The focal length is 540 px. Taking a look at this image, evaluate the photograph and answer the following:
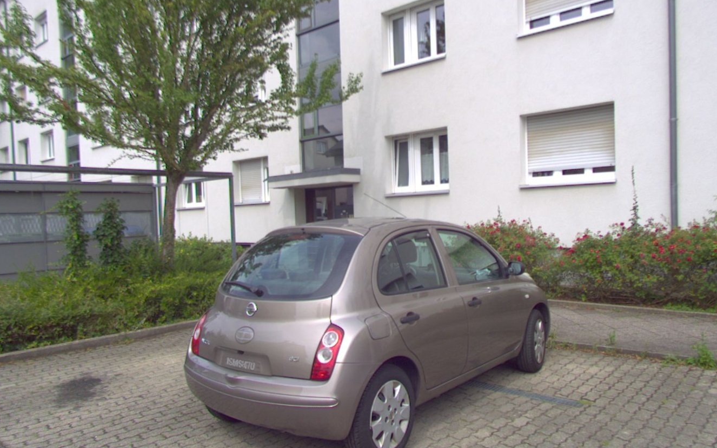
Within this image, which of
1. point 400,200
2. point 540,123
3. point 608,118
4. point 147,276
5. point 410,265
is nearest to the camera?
point 410,265

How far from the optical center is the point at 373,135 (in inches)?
503

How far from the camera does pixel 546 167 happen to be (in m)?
10.2

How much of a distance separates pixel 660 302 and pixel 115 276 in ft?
26.3

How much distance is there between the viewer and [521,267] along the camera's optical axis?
4688 mm

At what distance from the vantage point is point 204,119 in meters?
9.08

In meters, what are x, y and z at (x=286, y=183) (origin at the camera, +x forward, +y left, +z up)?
(13.91, 1.84, 1.02)

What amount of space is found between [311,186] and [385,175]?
2138 mm

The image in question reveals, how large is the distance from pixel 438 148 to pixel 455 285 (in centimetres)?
826

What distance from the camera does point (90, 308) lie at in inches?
280

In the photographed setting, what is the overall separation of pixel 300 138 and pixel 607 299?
29.6ft

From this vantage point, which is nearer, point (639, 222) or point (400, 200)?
point (639, 222)

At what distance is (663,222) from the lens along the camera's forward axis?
8.67 meters

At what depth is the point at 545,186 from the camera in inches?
391

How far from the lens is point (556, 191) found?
9845mm

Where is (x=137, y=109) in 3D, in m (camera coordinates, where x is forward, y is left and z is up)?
(7.90, 3.20, 1.61)

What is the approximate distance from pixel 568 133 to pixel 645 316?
4074mm

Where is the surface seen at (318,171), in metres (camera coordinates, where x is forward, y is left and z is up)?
(13.04, 0.95, 1.23)

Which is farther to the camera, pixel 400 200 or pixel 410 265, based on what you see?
pixel 400 200

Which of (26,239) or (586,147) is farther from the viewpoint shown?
(26,239)

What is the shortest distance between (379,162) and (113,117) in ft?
20.5

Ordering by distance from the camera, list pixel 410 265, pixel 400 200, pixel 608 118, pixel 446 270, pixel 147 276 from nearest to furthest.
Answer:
pixel 410 265
pixel 446 270
pixel 147 276
pixel 608 118
pixel 400 200

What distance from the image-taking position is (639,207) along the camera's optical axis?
24.7 ft
